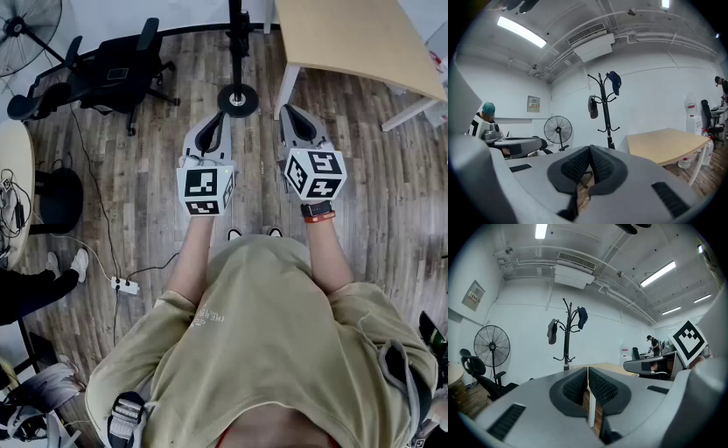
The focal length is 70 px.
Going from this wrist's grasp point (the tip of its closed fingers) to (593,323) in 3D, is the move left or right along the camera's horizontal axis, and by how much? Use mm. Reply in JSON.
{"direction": "right", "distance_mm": 178}

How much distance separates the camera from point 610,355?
2036 millimetres

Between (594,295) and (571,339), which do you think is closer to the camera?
(571,339)

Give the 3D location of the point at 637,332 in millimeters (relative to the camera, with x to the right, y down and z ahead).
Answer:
(2741, -111, 3101)

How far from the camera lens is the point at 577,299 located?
1.89 meters

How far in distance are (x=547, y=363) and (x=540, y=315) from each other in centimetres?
115.1

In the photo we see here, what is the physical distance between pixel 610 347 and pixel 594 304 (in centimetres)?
154.2

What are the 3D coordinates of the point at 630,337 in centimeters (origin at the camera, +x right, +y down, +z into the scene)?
(190.9, 10.6, 268.1)

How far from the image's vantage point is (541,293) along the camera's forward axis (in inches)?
56.33

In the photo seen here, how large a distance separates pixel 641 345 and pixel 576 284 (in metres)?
4.21

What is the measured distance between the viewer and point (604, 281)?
1.72 meters

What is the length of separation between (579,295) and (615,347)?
2.11 metres

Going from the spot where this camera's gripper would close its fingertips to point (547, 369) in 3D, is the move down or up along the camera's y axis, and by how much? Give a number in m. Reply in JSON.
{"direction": "down", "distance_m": 0.710}

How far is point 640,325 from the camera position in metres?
3.42

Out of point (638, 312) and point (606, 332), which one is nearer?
point (606, 332)

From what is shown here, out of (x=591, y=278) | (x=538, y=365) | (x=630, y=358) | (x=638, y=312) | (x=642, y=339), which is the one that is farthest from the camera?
(x=642, y=339)

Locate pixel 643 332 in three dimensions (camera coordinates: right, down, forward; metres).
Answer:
(3.598, -0.187, 3.510)

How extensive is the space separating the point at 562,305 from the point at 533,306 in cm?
73.5

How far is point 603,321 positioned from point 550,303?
1683 millimetres

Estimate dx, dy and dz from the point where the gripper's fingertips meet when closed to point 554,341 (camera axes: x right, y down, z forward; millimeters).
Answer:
(-410, 29, 650)

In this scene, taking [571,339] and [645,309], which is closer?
[571,339]

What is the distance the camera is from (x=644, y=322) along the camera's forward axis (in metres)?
3.96

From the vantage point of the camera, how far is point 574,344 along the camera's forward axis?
5.310 ft

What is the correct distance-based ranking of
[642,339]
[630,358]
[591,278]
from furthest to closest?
[642,339] → [630,358] → [591,278]

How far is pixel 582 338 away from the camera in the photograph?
1743 mm

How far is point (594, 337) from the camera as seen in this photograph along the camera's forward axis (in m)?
1.90

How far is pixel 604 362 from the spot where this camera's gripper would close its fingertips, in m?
2.02
